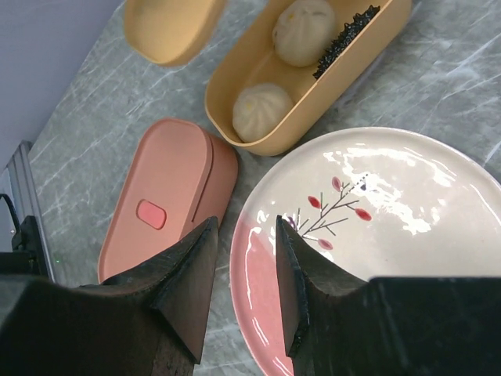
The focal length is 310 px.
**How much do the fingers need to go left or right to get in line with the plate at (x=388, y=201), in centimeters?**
right by 9.9cm

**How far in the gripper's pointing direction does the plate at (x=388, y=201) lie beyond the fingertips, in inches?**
2.0in

